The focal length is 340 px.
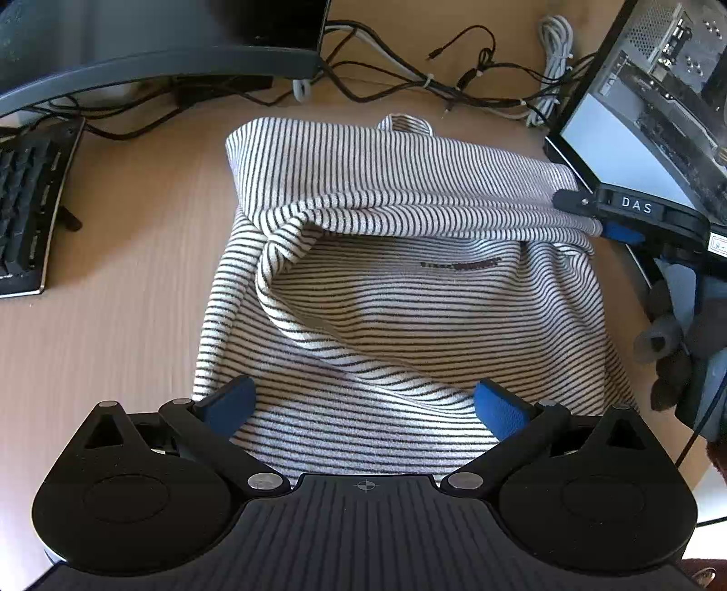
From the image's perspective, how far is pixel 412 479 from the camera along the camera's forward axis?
61 mm

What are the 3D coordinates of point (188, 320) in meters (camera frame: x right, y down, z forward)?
(-0.098, 0.013, 0.166)

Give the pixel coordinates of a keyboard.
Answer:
(22, 213)

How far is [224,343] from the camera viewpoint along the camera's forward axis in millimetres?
148

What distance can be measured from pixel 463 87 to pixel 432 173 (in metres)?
0.260

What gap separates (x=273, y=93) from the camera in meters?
0.311

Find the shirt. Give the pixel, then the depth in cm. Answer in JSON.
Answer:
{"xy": [409, 296], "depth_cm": 19.1}

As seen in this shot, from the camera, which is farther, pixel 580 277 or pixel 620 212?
pixel 580 277

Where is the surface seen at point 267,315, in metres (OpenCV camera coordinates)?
(-0.048, 0.009, 0.158)

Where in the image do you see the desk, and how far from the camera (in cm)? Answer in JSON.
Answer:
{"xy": [113, 282], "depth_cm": 16.4}

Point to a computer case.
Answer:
(658, 113)

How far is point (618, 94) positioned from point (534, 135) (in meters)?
0.163

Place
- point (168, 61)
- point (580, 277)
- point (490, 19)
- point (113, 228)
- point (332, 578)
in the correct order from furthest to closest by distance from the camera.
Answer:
point (490, 19) > point (580, 277) > point (113, 228) > point (168, 61) > point (332, 578)

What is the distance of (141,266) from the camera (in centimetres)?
17.7

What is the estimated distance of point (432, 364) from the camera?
17.2 cm

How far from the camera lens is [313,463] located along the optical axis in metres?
0.133

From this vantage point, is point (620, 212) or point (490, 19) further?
point (490, 19)

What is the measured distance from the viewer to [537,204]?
244 millimetres

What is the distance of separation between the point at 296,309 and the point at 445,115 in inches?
13.49

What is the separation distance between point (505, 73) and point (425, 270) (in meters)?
0.372

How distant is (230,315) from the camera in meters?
0.153
